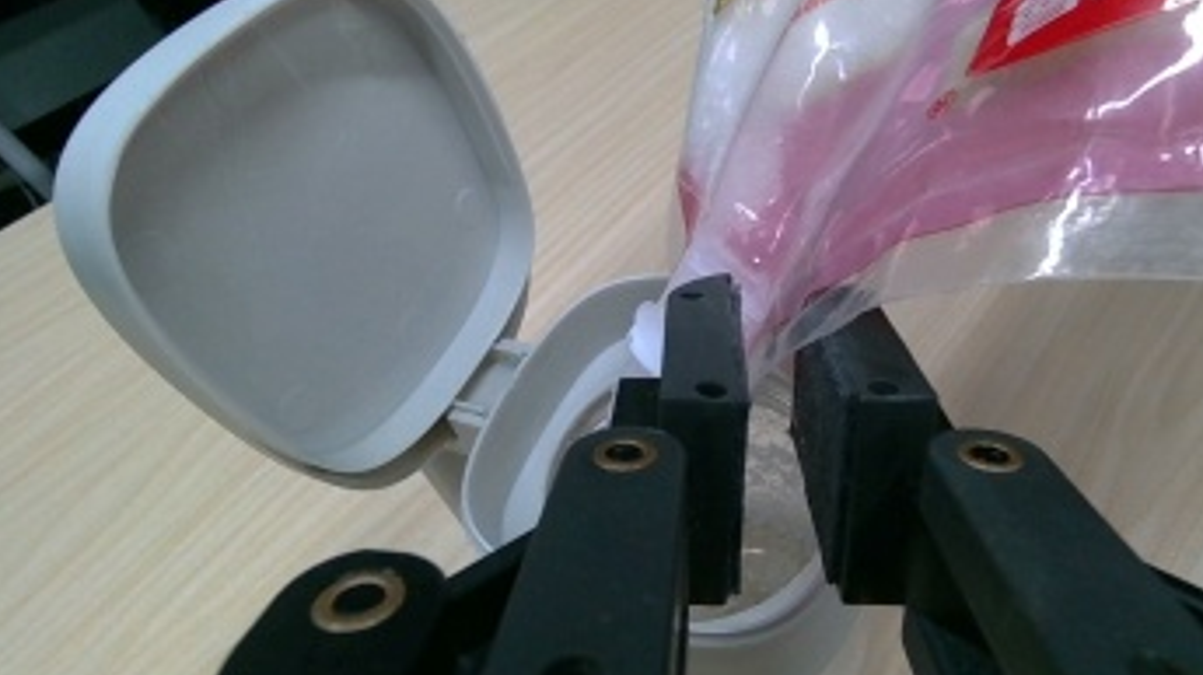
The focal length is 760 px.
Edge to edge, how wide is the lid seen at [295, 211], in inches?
3.0 in.

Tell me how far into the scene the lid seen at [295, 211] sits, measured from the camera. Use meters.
0.121 m.

